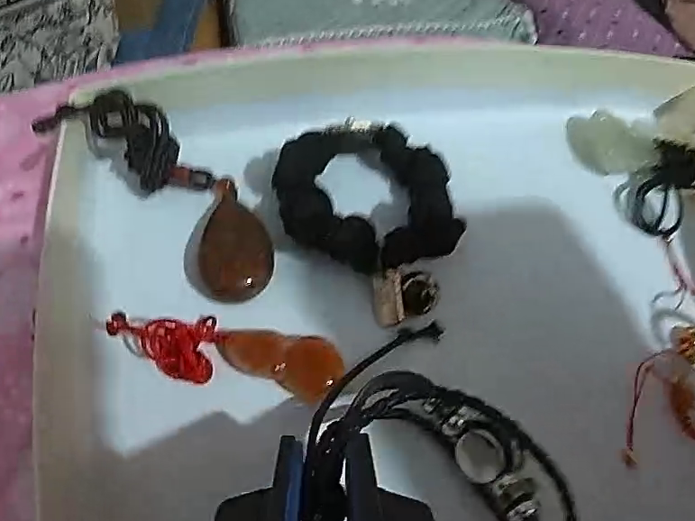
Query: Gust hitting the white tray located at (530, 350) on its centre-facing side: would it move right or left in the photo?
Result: Right
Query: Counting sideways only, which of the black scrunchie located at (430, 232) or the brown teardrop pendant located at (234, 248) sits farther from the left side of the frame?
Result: The black scrunchie
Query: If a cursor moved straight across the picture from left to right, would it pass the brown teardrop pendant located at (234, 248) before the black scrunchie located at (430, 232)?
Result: Yes
